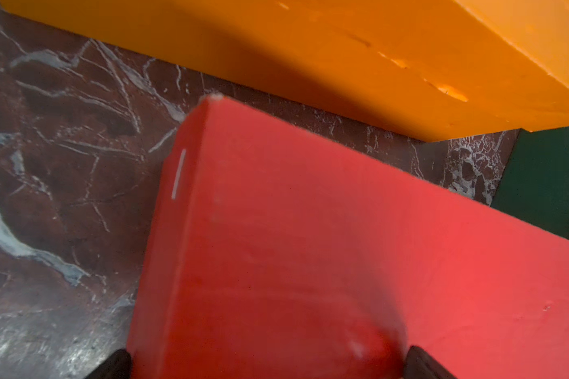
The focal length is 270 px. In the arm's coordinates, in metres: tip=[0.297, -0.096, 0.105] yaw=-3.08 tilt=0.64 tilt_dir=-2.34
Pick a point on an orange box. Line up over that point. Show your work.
Orange box: at (437, 52)
Spot straight below the gripper: (266, 358)
Offset right in the picture ≈ 0.084 m
Offset up in the picture ≈ 0.114 m
Picture right, in the arm's axes = (cos(yaw), sin(yaw)) = (cos(-3.08), sin(-3.08)) = (-0.998, -0.062)
Picture up, in the arm's axes = (-sin(yaw), cos(yaw)) = (0.062, -0.998)
Move = offset right × picture right + offset up × picture up = 0.084 × (-0.998, -0.062) + 0.114 × (0.062, -0.998) = (-0.077, -0.119) m
New position = tip + move = (0.297, -0.096) + (-0.077, -0.119) = (0.220, -0.215) m
Distance to move = √((-0.077)² + (-0.119)²) = 0.142 m
Lined up before the move (within 0.02 m)? 0.142 ≥ 0.02, so no
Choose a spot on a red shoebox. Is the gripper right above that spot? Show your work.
Red shoebox: at (429, 267)
Spot straight below the gripper: (266, 358)
Offset right in the picture ≈ 0.056 m
Offset up in the picture ≈ 0.029 m
Picture right, in the arm's axes = (cos(yaw), sin(yaw)) = (cos(-3.08), sin(-3.08)) = (-0.998, -0.062)
Picture up, in the arm's axes = (-sin(yaw), cos(yaw)) = (0.062, -0.998)
Move = offset right × picture right + offset up × picture up = 0.056 × (-0.998, -0.062) + 0.029 × (0.062, -0.998) = (-0.054, -0.032) m
New position = tip + move = (0.297, -0.096) + (-0.054, -0.032) = (0.243, -0.128) m
Distance to move = √((-0.054)² + (-0.032)²) = 0.063 m
Lined up (within 0.02 m)? 0.063 ≥ 0.02, so no
